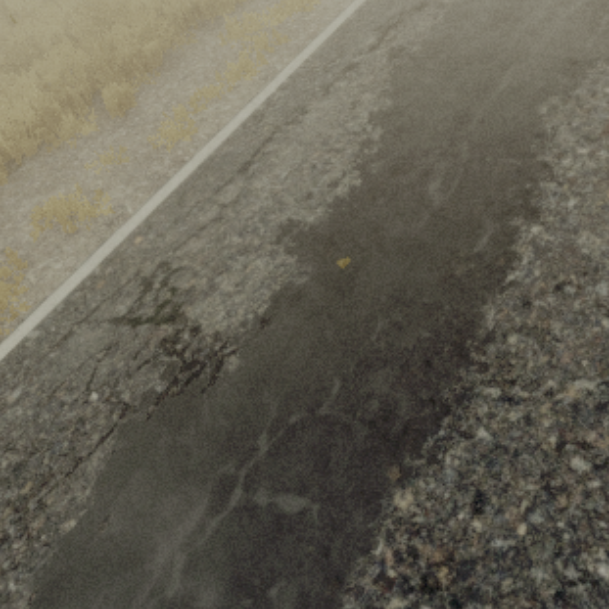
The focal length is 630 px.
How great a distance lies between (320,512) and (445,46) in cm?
476

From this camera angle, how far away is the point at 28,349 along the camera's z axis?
15.2ft

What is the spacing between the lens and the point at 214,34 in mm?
8184

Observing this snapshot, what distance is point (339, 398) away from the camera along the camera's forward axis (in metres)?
3.51

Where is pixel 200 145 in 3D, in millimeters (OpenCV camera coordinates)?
(-1001, -1553, 6239)

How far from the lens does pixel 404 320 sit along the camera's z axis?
3.78 m

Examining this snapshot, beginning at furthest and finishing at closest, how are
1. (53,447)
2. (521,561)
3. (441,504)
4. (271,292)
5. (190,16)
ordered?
(190,16), (271,292), (53,447), (441,504), (521,561)

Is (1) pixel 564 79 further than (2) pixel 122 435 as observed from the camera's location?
Yes

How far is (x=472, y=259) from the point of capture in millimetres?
3972

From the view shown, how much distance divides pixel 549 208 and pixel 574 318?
97 centimetres

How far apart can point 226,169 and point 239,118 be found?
0.88 meters

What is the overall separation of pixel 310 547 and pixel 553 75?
4.31 metres

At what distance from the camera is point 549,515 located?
109 inches

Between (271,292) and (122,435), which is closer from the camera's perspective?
(122,435)

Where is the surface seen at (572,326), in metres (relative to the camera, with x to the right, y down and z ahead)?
(1.51, 0.12, 3.42)

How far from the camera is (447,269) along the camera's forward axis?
397cm

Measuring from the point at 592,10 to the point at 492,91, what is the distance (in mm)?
1520

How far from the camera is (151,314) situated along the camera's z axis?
4.48 meters

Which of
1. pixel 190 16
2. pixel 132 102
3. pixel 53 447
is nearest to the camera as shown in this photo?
pixel 53 447

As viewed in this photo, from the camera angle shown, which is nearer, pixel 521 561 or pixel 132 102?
pixel 521 561

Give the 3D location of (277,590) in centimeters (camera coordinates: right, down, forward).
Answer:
(-12, 132, 288)

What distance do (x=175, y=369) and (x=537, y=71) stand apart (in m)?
3.90

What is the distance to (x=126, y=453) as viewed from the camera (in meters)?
3.67
